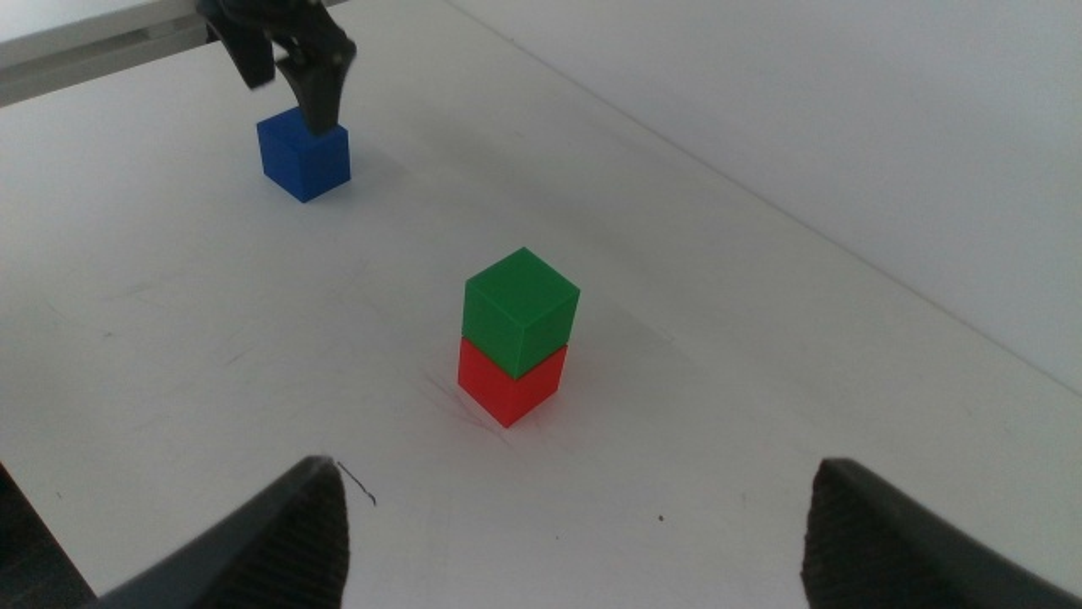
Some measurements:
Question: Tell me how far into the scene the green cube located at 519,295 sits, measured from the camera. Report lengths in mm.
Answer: 452 mm.

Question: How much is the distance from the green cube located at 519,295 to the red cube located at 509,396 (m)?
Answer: 0.074 m.

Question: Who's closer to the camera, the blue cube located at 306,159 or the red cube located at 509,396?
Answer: The red cube.

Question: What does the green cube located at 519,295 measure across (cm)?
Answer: 7.1 cm.

